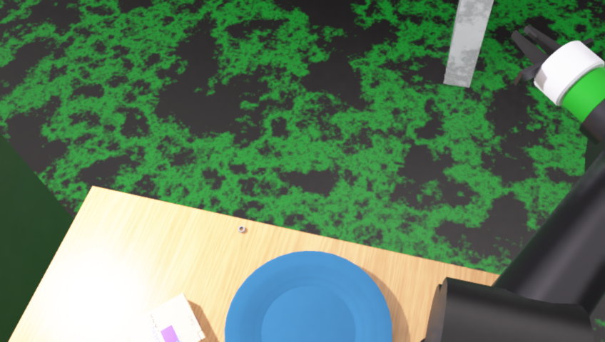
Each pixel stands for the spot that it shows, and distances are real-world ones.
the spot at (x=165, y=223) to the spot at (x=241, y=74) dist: 1321 millimeters.
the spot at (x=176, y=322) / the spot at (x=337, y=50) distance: 1573 millimeters.
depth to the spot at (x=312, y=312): 779 millimeters.
